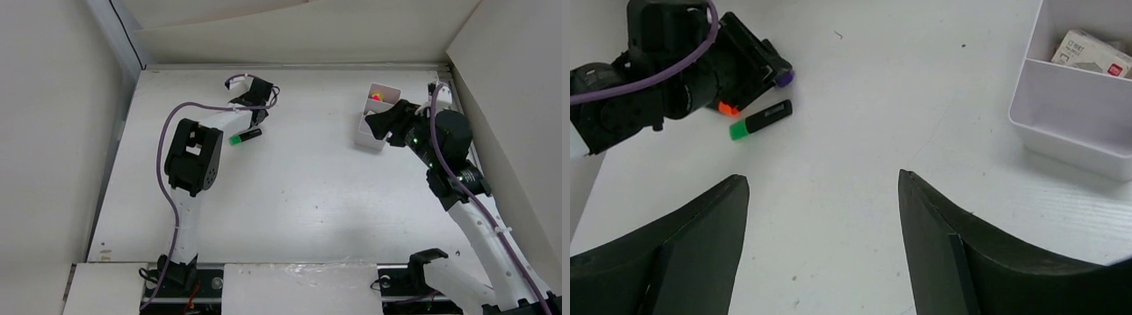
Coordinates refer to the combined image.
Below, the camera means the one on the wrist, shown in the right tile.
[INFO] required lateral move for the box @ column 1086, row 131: right
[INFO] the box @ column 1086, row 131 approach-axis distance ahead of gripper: 0.148 meters
